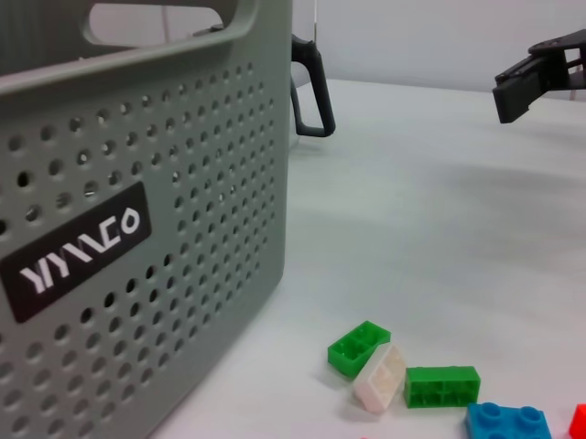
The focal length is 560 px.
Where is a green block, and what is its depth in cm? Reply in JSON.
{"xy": [349, 354], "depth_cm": 27.6}
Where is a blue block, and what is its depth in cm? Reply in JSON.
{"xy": [489, 421], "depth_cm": 23.1}
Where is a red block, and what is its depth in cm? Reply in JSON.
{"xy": [579, 422], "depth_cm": 23.4}
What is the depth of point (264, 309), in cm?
32.4
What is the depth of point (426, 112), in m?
0.713
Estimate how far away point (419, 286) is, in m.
0.345
